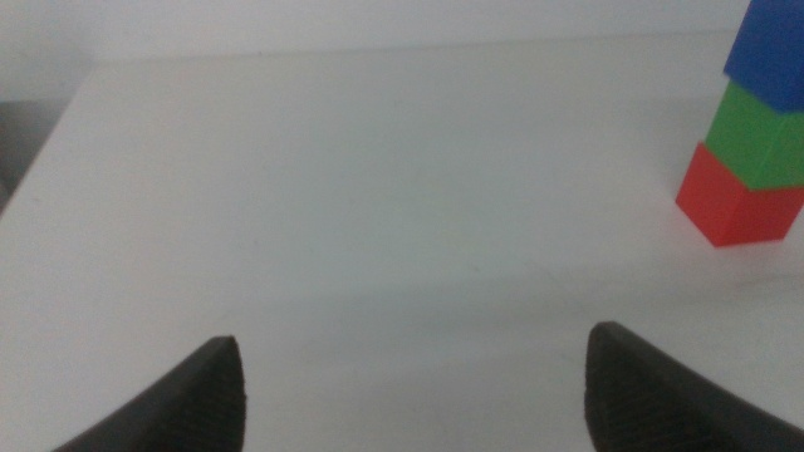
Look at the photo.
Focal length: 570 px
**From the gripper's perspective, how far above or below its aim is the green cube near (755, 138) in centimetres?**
up: 0.3

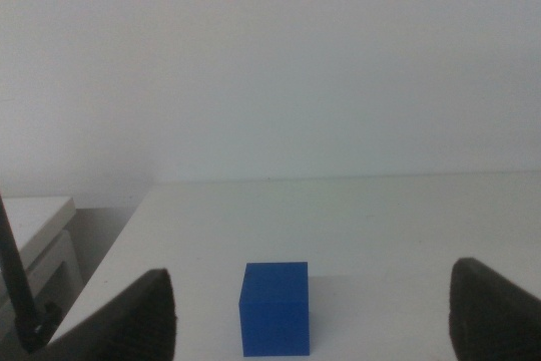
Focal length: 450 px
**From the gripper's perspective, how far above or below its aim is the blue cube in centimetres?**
down: 12.1

